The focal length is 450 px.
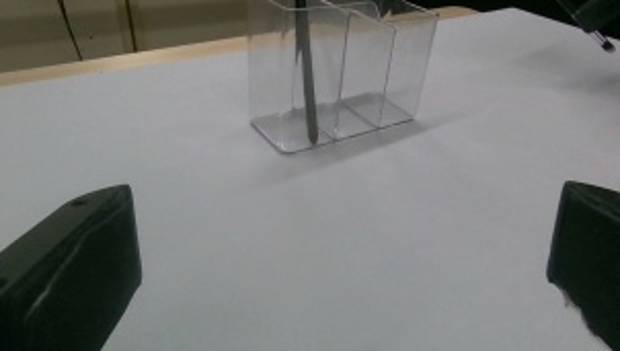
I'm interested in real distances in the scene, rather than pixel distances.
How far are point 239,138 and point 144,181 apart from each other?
0.254 ft

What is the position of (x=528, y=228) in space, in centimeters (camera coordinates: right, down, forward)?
(12.8, 3.1, 26.4)

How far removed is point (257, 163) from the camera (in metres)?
0.30

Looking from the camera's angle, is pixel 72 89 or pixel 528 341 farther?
pixel 72 89

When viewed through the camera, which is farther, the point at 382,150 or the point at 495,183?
the point at 382,150

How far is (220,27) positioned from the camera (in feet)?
5.25

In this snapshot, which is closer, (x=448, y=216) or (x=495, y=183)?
(x=448, y=216)

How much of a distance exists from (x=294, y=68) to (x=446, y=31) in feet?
1.19

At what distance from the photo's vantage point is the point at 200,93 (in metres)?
0.38

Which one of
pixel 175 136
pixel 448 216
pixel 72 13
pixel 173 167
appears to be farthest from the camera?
pixel 72 13

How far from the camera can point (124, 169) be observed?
0.943 feet

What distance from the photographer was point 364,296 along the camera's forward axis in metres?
0.21

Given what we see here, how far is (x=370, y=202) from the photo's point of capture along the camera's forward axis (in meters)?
0.28

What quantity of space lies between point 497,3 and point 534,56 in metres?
0.91

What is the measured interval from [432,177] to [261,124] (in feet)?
0.41

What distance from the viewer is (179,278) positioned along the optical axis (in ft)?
0.71

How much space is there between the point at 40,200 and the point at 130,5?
4.322 feet

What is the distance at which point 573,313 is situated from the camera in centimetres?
21.6

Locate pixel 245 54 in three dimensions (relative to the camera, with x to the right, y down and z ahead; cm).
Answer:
(-6.8, -12.6, 46.2)

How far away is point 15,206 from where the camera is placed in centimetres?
25.2

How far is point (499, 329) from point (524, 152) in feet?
0.57

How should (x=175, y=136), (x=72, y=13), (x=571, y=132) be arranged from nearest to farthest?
(x=175, y=136) < (x=571, y=132) < (x=72, y=13)

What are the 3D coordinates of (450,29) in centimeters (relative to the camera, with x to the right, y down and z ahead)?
(18.0, -18.7, 57.2)
